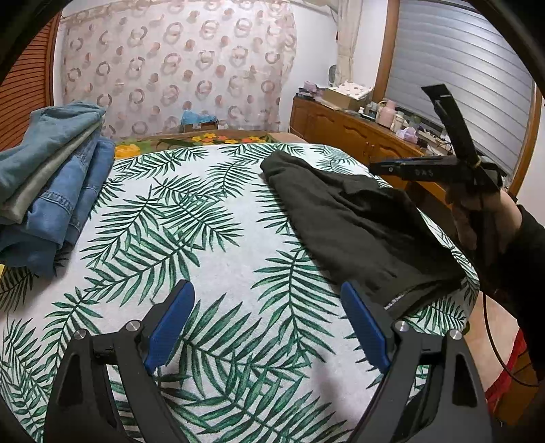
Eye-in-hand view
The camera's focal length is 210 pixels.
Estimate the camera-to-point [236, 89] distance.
158.0 centimeters.

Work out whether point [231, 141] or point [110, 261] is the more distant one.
Point [231, 141].

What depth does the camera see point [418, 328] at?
13.7 centimeters.

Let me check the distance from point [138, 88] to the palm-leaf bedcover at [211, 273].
190.7 centimeters.

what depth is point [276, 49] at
140.7 centimeters.

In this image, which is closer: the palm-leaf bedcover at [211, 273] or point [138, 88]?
The palm-leaf bedcover at [211, 273].

